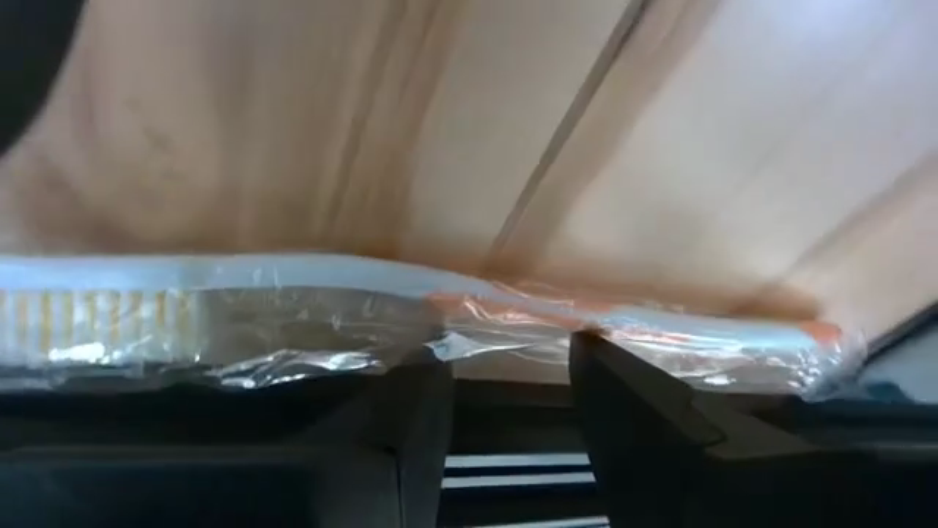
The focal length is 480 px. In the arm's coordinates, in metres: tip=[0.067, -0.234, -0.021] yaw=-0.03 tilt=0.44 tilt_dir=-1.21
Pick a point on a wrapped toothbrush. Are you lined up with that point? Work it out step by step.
Wrapped toothbrush: at (425, 326)
Where the gripper would land: (516, 351)
Error right in the picture ≈ -0.019 m
Error up in the picture ≈ 0.014 m
Picture right, in the arm's axes = (cos(yaw), sin(yaw)) = (cos(-0.03), sin(-0.03)) = (1.000, -0.030)
Picture up, in the arm's axes = (-sin(yaw), cos(yaw)) = (0.030, 1.000)
Move = error right × picture right + error up × picture up = -0.019 × (1.000, -0.030) + 0.014 × (0.030, 1.000) = (-0.019, 0.015) m
Target = tip + move = (0.067, -0.234) + (-0.019, 0.015) = (0.048, -0.219) m
Distance to move = √((-0.019)² + 0.015²) = 0.024 m
Lined up (within 0.02 m)? 0.024 ≥ 0.02, so no
